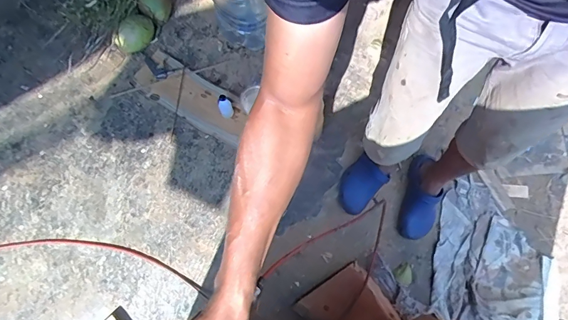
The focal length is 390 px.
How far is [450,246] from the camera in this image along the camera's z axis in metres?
1.262

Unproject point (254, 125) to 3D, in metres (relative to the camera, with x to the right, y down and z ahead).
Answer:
(-0.037, -0.042, 0.472)

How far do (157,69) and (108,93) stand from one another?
0.611ft

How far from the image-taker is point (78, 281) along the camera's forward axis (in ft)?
3.797

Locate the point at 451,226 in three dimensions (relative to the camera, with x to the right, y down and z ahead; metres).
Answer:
(0.551, 0.219, 1.272)

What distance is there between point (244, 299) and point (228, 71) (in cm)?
102.3

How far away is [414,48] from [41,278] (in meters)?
1.208

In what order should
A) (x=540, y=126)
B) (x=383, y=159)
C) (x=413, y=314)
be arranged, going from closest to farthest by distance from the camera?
(x=540, y=126)
(x=383, y=159)
(x=413, y=314)

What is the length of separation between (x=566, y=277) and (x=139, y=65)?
1584 millimetres

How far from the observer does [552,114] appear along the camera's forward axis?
69.0 centimetres

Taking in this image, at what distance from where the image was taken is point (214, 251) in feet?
3.858

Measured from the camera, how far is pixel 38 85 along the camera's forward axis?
1.370m

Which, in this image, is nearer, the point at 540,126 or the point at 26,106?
the point at 540,126

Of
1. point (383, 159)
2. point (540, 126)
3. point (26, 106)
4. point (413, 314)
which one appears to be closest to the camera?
point (540, 126)

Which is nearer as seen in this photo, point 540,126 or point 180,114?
point 540,126

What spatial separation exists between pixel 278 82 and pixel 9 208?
1224 mm

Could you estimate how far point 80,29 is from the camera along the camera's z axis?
126.2 centimetres

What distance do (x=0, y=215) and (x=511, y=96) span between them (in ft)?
4.797

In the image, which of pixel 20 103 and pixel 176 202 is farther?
pixel 20 103

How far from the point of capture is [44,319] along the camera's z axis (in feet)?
3.701

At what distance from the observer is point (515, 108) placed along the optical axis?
0.712m

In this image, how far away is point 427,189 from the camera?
1.203m

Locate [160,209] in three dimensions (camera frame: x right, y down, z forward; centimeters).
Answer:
(-38.8, 15.7, 121.5)
